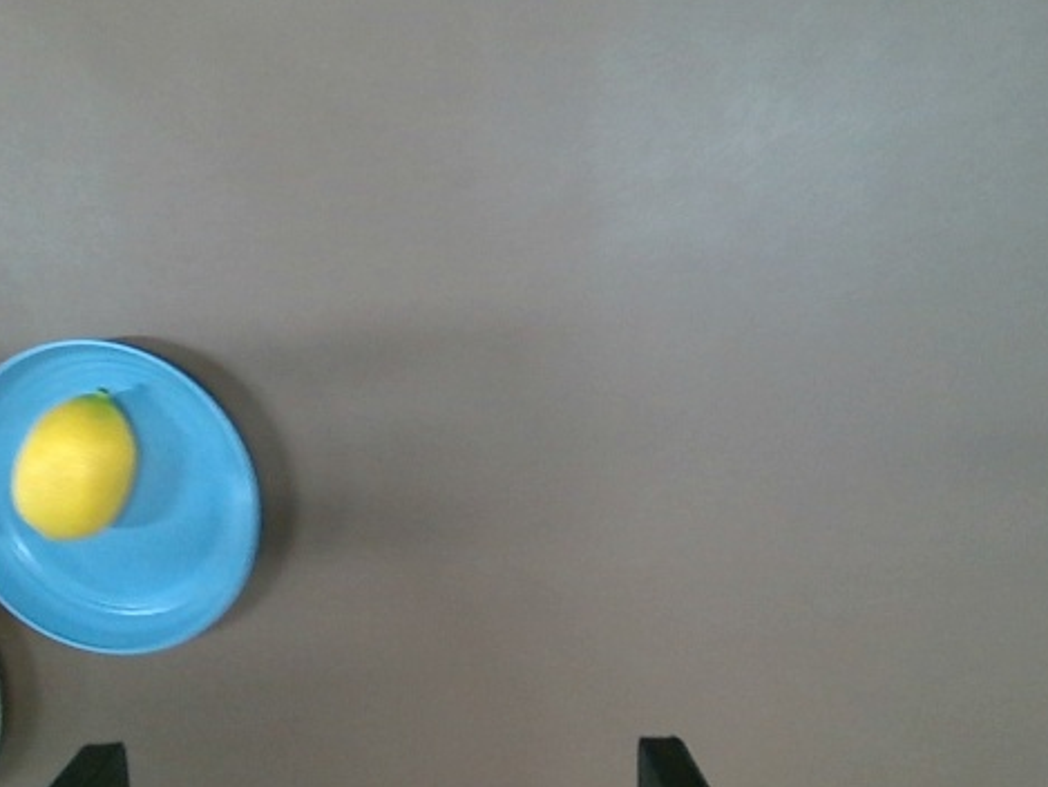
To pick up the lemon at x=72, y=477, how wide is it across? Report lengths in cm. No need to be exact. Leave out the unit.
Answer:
7
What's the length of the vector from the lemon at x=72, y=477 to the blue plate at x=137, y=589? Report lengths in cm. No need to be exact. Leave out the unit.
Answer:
10
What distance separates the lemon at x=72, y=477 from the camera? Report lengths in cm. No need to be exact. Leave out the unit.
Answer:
48
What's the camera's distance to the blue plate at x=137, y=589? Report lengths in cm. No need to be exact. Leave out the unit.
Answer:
55
